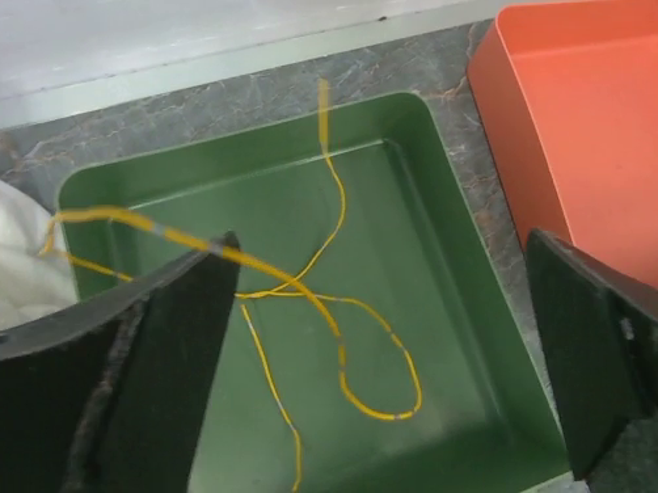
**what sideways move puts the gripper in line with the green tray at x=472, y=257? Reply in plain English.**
Estimate: 46 mm right.

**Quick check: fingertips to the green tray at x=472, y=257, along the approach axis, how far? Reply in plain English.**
The green tray at x=472, y=257: 59 mm.

